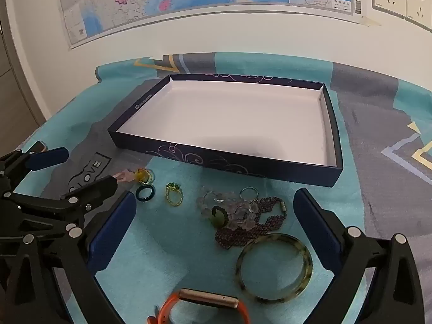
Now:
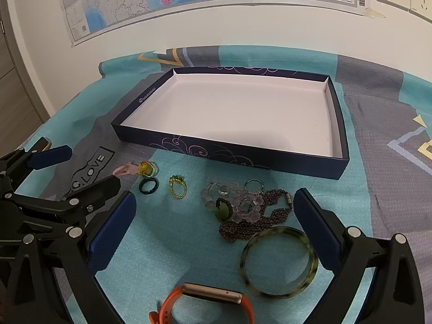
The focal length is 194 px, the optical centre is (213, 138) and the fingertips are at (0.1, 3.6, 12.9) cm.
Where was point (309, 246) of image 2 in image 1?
[303, 252]
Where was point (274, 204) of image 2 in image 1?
[269, 211]
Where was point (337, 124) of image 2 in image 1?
[331, 132]
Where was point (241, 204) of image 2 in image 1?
[236, 212]
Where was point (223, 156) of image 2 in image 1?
[219, 164]
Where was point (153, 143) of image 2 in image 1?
[149, 150]
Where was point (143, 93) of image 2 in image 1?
[139, 100]
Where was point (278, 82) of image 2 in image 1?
[274, 90]
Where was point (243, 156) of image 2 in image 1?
[239, 165]
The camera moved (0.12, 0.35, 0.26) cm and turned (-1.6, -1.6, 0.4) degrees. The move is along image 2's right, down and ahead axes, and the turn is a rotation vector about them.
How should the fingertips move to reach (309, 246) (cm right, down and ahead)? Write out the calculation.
Match in image 1: (303, 252)
Lens distortion: too large to triangulate
Depth ~ 12.6 cm
Right of the camera ~ 7.8 cm
Down from the camera ~ 8.8 cm
Offset = (right, down, depth) - fingertips = (7.8, 8.8, 12.6) - (0.1, 3.6, 12.9) = (7.7, 5.2, -0.3) cm
Between the fingers? no
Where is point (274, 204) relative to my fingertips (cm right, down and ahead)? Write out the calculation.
Match in image 1: (269, 211)
Lens distortion: small
With the camera's turn undone = (269, 211) rotated by (1.6, 1.6, -0.4) degrees = (275, 205)
Parallax in x = 275 - 274 = 1 px, too small to triangulate
Depth ~ 16.4 cm
Right of the camera ~ 5.6 cm
Down from the camera ~ 6.1 cm
Offset = (right, down, depth) - fingertips = (5.6, 6.1, 16.4) - (0.1, 3.6, 12.9) = (5.5, 2.5, 3.5) cm
Between the fingers? no
